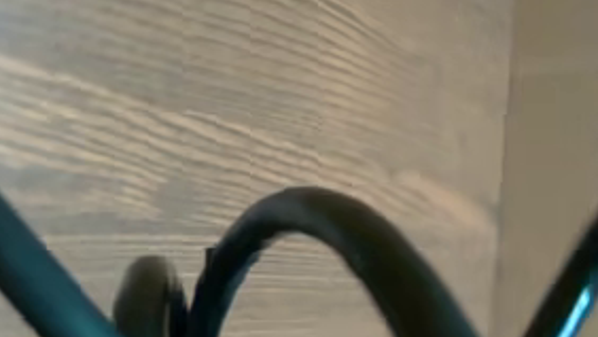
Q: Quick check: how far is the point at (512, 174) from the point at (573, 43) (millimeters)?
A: 157 millimeters
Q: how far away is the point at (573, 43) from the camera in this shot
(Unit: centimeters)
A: 83.5 centimeters
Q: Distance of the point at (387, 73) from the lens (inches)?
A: 25.4 inches
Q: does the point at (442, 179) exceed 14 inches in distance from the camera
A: yep
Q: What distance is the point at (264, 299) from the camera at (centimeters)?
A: 50.1 centimeters
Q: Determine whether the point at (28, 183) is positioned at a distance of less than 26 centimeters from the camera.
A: nope
